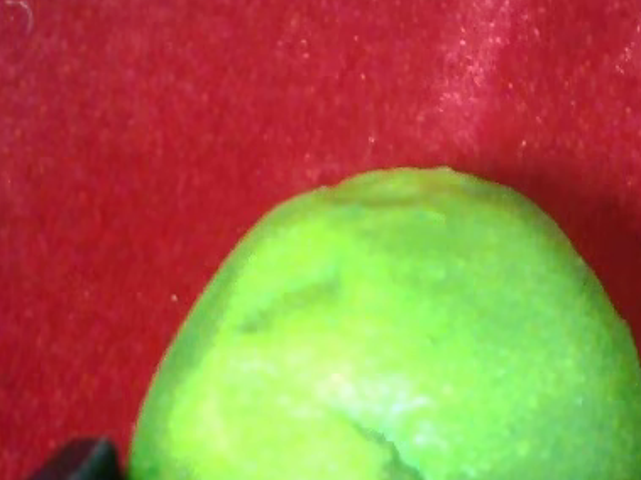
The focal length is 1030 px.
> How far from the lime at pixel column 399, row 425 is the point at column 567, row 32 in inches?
The distance is about 3.7 inches.
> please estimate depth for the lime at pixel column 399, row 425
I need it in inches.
About 3.7 inches from the camera.
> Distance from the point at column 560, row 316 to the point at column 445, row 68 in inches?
Roughly 3.0 inches in a straight line.
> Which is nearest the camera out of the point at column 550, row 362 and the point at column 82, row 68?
Pretty sure it's the point at column 550, row 362.
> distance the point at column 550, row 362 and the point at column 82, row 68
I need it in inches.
Around 4.5 inches, point to point.
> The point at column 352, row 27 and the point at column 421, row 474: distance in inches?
The distance is about 3.9 inches.
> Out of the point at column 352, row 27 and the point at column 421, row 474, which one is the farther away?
Looks like the point at column 352, row 27.
